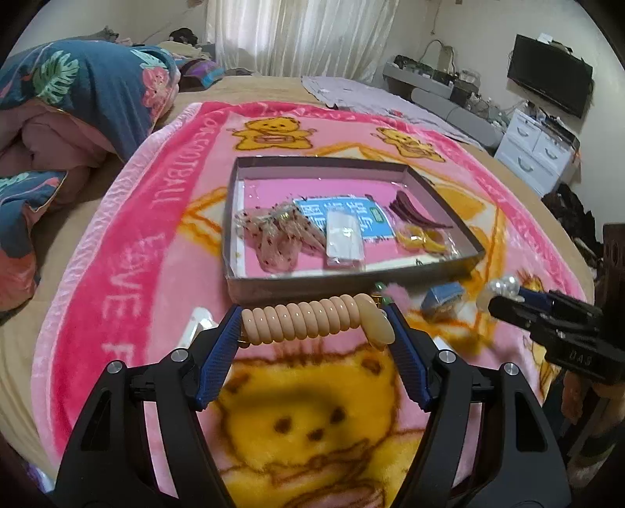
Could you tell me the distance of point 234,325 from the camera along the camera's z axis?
10.1cm

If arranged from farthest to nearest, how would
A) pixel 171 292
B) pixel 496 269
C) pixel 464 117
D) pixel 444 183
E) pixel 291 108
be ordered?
pixel 464 117
pixel 291 108
pixel 444 183
pixel 496 269
pixel 171 292

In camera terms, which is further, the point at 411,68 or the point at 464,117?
the point at 411,68

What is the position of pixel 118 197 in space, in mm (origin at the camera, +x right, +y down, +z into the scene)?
(-303, -82, 283)

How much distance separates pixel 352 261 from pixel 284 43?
2730 mm

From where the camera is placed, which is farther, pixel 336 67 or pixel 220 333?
pixel 336 67

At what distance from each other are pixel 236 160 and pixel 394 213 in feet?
0.797

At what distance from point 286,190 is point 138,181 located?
0.263 m

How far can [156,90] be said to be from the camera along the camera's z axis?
0.343 m

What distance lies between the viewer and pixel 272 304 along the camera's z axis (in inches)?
8.36

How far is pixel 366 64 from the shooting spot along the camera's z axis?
2.208 metres

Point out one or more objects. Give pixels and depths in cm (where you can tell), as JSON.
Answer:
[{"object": "pink bear blanket", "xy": [156, 219], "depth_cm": 27.3}, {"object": "shallow box", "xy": [231, 219]}, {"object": "peach spiral hair tie", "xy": [313, 321]}, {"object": "clear packet", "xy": [344, 238]}, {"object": "dark red clip", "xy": [414, 213], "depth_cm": 31.7}]

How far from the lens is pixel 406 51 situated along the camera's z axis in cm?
210.6

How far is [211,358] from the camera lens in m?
0.075

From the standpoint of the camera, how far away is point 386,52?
6.940ft

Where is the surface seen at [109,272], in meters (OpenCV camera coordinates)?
(-0.232, 0.027, 0.202)

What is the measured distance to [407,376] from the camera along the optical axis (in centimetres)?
7.7

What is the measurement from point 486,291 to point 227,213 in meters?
0.255
